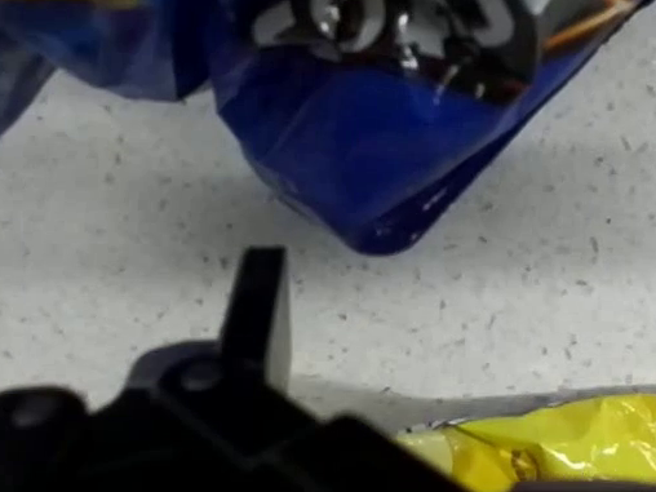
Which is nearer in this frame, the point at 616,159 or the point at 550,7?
the point at 550,7

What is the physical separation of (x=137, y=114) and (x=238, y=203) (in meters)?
0.031

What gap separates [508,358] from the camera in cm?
24.9

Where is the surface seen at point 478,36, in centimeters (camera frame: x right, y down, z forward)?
(2.2, -3.0, 13.5)

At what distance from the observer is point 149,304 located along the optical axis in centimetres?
23.9

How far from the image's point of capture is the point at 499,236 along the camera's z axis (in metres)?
0.228

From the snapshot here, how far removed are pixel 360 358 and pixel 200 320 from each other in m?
0.042

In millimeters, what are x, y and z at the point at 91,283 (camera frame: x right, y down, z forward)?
(-58, 9, 235)

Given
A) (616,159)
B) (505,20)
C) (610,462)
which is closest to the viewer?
(505,20)

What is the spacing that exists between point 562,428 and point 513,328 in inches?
1.11

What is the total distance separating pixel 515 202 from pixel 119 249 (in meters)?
0.096

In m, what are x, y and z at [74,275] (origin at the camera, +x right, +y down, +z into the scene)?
(-0.062, 0.007, 0.234)

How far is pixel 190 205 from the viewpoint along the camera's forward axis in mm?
223

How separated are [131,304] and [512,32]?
0.137 meters

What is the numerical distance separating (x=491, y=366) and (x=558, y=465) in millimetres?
30

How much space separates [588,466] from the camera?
0.792 ft

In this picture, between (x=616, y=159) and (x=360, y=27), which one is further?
(x=616, y=159)

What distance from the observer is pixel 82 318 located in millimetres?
241

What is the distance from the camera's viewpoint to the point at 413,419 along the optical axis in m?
0.260

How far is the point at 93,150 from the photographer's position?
21.5 cm

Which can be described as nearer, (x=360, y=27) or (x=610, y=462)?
(x=360, y=27)

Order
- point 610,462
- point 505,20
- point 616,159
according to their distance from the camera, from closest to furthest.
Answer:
point 505,20
point 616,159
point 610,462

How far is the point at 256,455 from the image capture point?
9.7 centimetres
